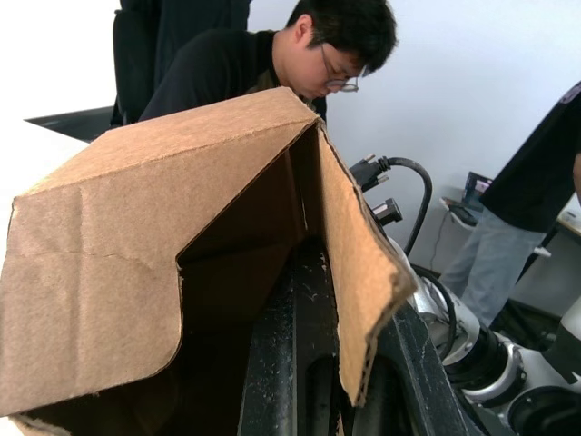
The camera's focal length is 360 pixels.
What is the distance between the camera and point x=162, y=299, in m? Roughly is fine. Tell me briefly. Measured from the camera, point x=162, y=299 is 0.07 metres away.
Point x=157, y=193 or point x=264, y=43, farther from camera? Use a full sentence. Seen from the camera, of point x=157, y=193 and point x=264, y=43 the further one is point x=264, y=43.
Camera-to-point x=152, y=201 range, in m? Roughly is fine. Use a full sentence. The distance between the camera and point x=152, y=201 comes out to 0.07 metres.
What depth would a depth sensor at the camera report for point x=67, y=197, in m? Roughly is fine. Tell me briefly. Measured from the camera, point x=67, y=197 is 0.07 metres away.
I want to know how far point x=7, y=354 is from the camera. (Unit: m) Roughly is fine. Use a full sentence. From the look of it, point x=7, y=354 is 0.06 metres from the camera.
